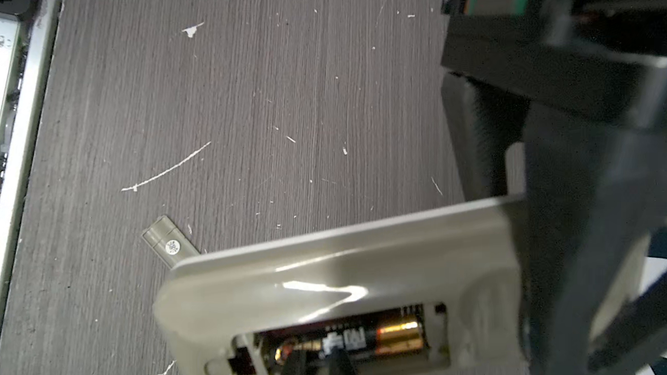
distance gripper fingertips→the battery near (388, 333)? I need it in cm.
It's 2.2 cm.
